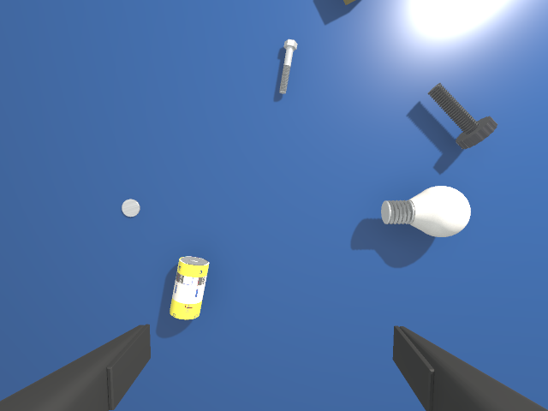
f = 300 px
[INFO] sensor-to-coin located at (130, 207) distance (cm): 34.5
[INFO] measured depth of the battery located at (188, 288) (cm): 31.8
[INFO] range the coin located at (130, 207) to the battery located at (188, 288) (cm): 11.7
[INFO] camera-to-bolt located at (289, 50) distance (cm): 32.6
